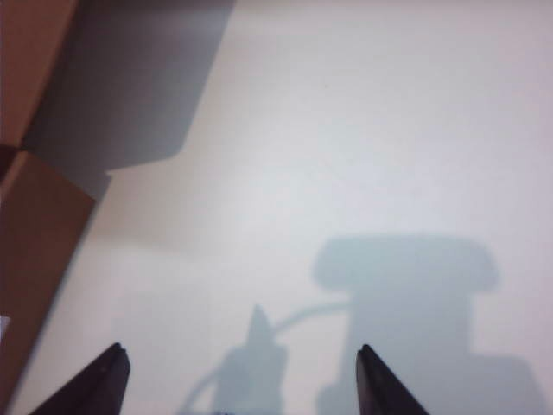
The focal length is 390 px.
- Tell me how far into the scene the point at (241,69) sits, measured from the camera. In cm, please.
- 27.0 centimeters
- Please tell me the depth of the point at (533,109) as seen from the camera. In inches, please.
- 8.7 inches
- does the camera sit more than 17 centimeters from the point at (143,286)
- Yes
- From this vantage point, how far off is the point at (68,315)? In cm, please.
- 22.0 centimeters
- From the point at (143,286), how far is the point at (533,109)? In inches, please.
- 9.5 inches
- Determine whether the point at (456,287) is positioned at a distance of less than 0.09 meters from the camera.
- No
